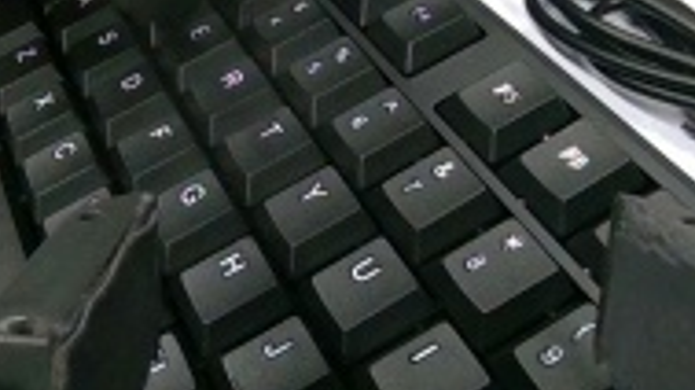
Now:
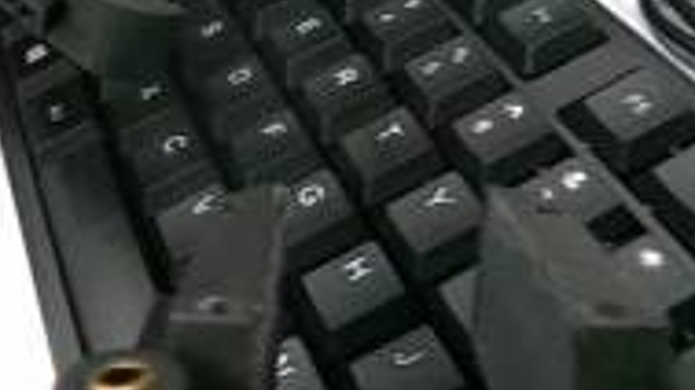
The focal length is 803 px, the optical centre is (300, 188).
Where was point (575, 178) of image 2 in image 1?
[445, 167]
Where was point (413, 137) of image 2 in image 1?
[294, 134]
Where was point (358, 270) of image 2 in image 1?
[233, 266]
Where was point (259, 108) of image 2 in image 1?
[148, 113]
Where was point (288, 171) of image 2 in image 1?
[173, 171]
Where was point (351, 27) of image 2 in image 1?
[241, 31]
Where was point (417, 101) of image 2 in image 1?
[300, 100]
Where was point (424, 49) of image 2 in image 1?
[310, 50]
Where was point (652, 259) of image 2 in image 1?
[515, 242]
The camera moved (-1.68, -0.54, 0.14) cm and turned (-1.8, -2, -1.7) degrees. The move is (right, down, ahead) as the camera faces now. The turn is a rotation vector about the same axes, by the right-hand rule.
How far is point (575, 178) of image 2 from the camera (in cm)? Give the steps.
In image 1: (445, 167)
Lens distortion: small
Corrected for the turn = (445, 167) rotated by (1.8, 2, 1.7) degrees = (475, 146)
Shift in x = 475 − 575 = -100 px
Pixels from centre = 475 − 300 = 175 px
Depth = (focal length × move right − pixels from centre × move ahead) ÷ shift = (803 × (-1.68) − 175 × 0.14) ÷ (-100) = (-1349.04 − 24.5) ÷ (-100) = -1373.54 ÷ (-100) = 13.7 cm
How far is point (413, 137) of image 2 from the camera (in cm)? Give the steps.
In image 1: (294, 134)
Lens distortion: small
Corrected for the turn = (294, 134) rotated by (1.8, 2, 1.7) degrees = (324, 109)
Shift in x = 324 − 413 = -89 px
Pixels from centre = 324 − 300 = 24 px
Depth = (focal length × move right − pixels from centre × move ahead) ÷ shift = (803 × (-1.68) − 24 × 0.14) ÷ (-89) = (-1349.04 − 3.36) ÷ (-89) = -1352.4 ÷ (-89) = 15.2 cm
